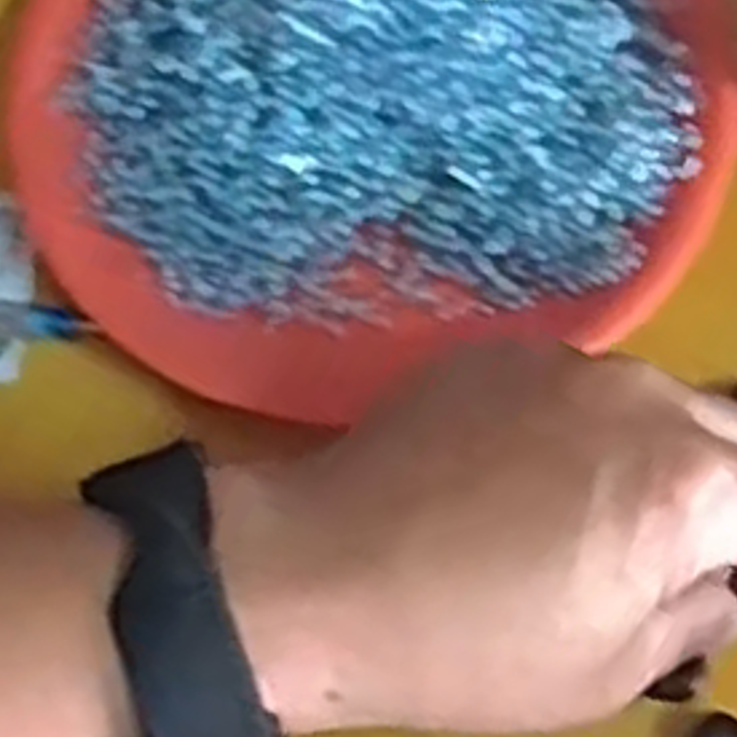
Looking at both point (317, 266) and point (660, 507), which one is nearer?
point (660, 507)

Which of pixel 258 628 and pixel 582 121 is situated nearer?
pixel 258 628

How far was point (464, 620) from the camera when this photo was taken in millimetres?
360

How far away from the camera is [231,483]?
0.370m

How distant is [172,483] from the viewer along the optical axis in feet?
1.197

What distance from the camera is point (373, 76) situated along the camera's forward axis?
486 mm

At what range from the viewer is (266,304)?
0.497m

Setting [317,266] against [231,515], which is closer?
[231,515]

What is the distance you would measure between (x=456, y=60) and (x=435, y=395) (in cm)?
12.8

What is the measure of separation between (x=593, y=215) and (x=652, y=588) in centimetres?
14.4

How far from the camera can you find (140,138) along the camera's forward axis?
0.503 metres

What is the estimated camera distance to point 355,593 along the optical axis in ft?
1.170

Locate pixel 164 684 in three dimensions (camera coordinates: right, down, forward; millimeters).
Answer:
(-39, 61, 344)

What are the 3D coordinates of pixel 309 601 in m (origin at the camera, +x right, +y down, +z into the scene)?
(-0.012, 0.046, 0.354)

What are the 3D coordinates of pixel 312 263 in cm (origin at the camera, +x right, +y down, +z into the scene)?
(-1.5, -2.9, 50.1)

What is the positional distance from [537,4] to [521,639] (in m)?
0.201

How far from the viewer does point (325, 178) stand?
49.7 cm

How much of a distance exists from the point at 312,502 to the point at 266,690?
4.1cm

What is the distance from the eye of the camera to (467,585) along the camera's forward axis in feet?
1.184

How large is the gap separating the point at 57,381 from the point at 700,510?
207 mm

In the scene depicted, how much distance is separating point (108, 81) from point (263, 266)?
0.219 feet
